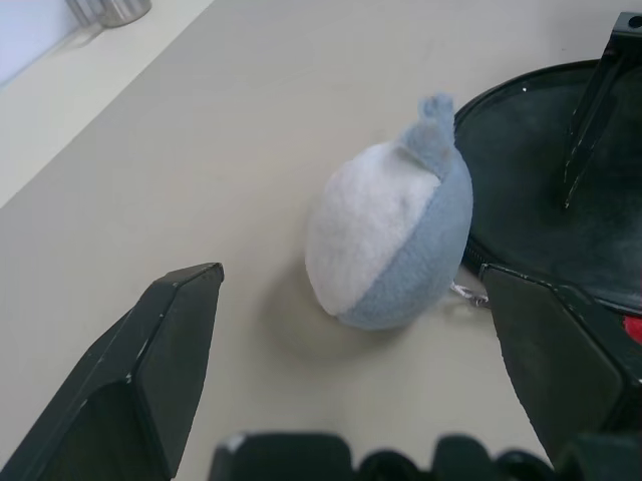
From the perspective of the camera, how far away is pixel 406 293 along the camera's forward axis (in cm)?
14.3

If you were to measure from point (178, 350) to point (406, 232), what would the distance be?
87mm

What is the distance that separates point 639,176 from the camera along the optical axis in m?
0.186

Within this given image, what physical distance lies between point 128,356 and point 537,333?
2.97 inches

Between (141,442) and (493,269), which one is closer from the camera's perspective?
(141,442)

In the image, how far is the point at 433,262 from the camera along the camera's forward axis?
140mm

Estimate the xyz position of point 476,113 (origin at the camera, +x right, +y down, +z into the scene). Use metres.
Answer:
(0.094, -0.079, 0.237)

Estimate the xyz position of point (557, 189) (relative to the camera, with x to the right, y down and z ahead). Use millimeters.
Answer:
(118, -27, 194)

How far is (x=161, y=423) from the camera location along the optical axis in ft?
0.211

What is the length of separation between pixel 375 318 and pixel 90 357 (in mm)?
105

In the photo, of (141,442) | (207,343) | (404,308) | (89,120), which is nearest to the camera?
(141,442)

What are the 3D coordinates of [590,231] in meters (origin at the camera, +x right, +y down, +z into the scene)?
(0.122, -0.006, 0.177)

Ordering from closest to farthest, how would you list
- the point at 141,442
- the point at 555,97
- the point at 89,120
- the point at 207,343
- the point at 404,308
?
the point at 141,442, the point at 207,343, the point at 404,308, the point at 555,97, the point at 89,120

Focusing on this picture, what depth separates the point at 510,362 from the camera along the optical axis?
9.0 centimetres

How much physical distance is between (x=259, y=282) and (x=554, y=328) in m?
0.155

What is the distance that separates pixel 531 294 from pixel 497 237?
11.0 cm

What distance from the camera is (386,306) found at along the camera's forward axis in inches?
5.72

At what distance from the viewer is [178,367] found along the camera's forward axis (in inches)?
2.82

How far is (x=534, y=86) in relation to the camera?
242mm

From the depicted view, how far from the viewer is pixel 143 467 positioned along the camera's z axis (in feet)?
0.209

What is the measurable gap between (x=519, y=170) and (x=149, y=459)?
0.207 m

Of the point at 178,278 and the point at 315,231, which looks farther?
the point at 315,231

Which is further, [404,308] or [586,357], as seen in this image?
[404,308]
